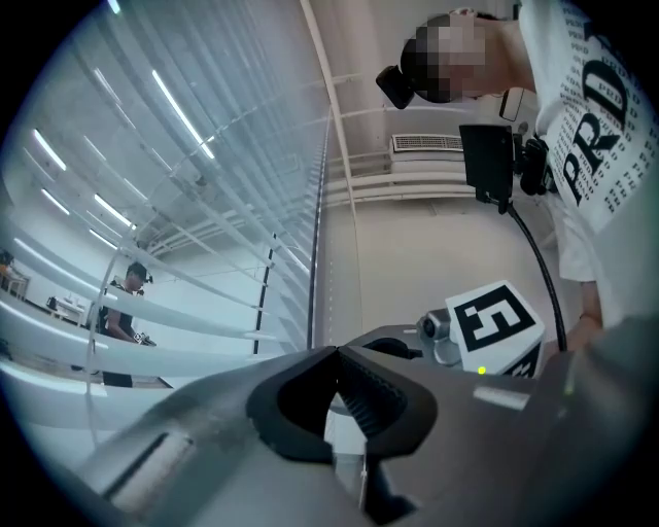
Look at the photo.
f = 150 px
direct distance the surface at (405, 227)–the surface at (417, 166) (m):
0.61
nearer to lens (the surface at (405, 227) / the surface at (417, 166)):
surface at (417, 166)
the surface at (419, 294)–the surface at (365, 220) distance (m):
0.93
depth reading for the surface at (365, 220) (m):
1.62
closest to lens, the surface at (388, 135) or the surface at (462, 225):
surface at (388, 135)
viewer distance to the surface at (431, 322) (m):
0.11
the surface at (431, 322) / the surface at (388, 135) distance (m):
1.71
measured depth of the surface at (419, 294) (m):
1.24
